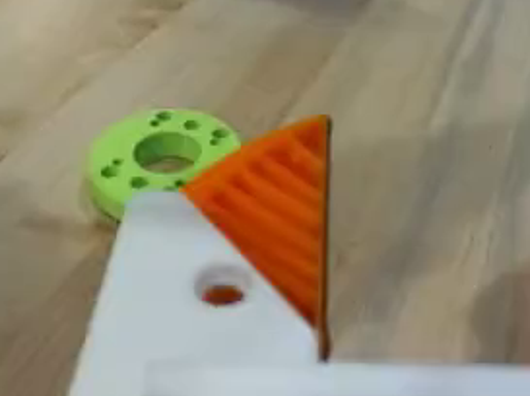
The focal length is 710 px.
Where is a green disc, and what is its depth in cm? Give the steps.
Location: (165, 144)
Endpoints: (90, 185), (218, 119)
Apparent span = sqrt((218 - 90)^2 + (185 - 119)^2) = 144 px
Real span: about 8.5 cm
Distance = focal length * real span / apparent span = 710 * 8.5 / 144 = 41.9 cm
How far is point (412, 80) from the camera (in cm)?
51.9
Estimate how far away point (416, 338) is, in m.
0.338
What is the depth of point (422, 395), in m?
0.100
